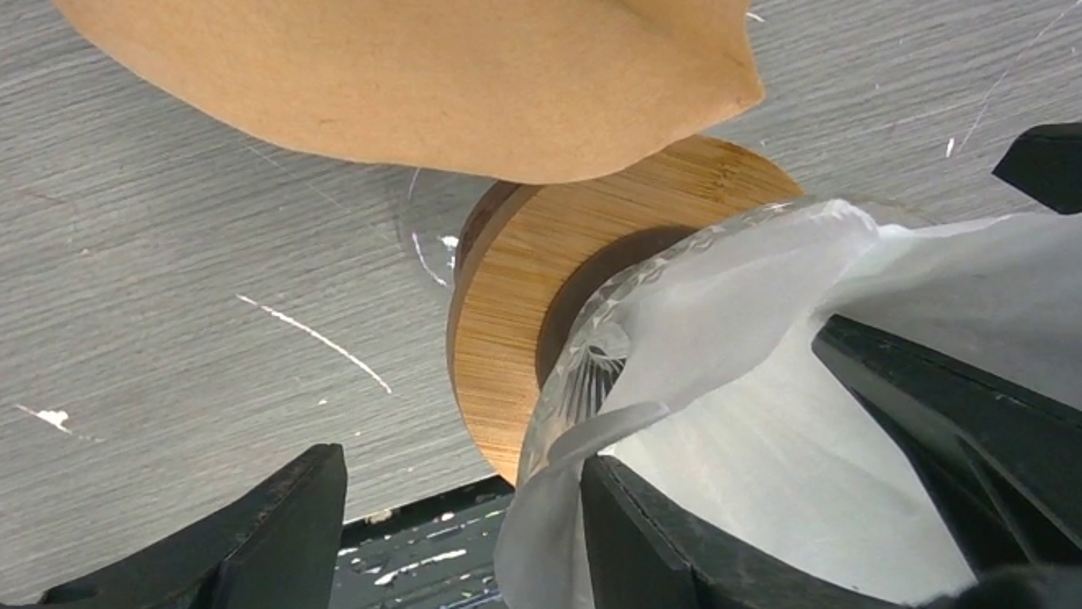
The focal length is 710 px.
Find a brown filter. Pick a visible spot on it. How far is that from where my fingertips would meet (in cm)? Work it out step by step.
Where the fingertips would meet: pixel (457, 467), depth: about 14.9 cm
Brown filter: pixel (529, 84), depth: about 8.1 cm
Ahead = object depth - fingertip depth = 8.1 - 14.9 = -6.8 cm
Right of the fingertips: about 0.9 cm
Down from the fingertips: about -5.2 cm
Straight-line distance = sqrt(ahead^2 + right^2 + down^2) = sqrt((-6.8)^2 + 0.9^2 + (-5.2)^2) = 8.6 cm
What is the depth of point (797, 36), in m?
0.29
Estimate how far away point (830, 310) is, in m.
0.14
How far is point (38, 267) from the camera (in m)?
0.27
